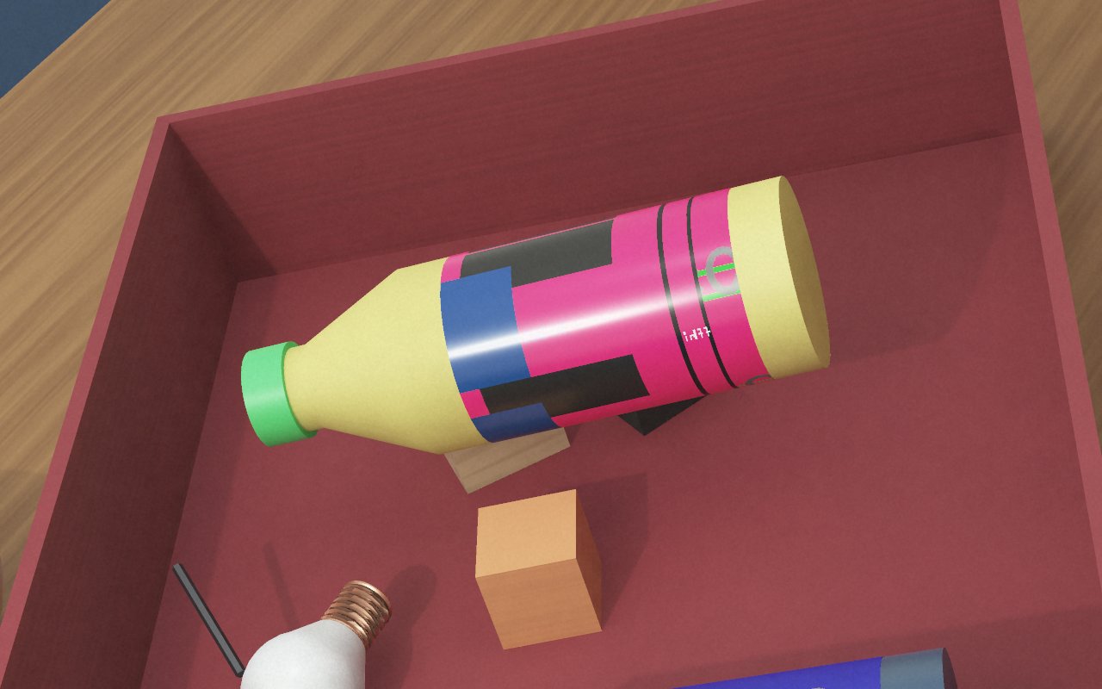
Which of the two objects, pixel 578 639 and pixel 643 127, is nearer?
pixel 578 639

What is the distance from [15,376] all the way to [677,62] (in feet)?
0.886

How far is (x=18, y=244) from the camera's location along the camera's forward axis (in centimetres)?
100.2

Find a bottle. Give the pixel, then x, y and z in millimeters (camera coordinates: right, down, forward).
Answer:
(559,329), at (2, -4, 720)

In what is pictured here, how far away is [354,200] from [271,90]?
153 millimetres

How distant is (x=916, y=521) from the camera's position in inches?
29.11

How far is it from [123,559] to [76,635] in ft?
0.161

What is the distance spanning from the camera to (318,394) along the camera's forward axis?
2.466 ft

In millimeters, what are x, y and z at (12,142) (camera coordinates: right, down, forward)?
(-227, -85, 1068)

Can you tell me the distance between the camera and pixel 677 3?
1011 mm

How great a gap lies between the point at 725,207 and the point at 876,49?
0.163 meters

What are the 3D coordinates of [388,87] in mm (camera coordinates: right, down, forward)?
(-56, -89, 877)

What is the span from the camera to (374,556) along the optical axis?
0.792 metres

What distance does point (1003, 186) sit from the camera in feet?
2.803

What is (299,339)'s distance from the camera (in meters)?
0.894

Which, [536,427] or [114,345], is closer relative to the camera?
[536,427]

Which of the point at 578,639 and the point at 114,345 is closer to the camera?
the point at 578,639

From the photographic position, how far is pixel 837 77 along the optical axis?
2.840 ft
